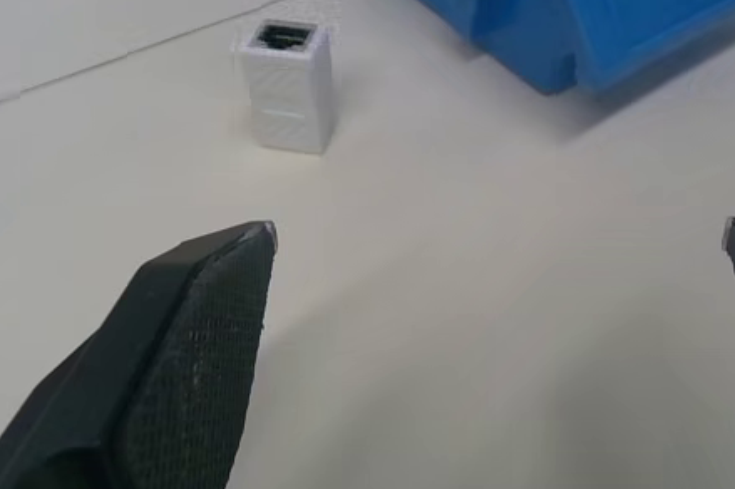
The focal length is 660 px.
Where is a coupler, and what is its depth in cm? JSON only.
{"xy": [287, 86], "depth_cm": 17.7}
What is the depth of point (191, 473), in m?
0.068
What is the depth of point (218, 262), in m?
0.081
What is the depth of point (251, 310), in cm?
9.0
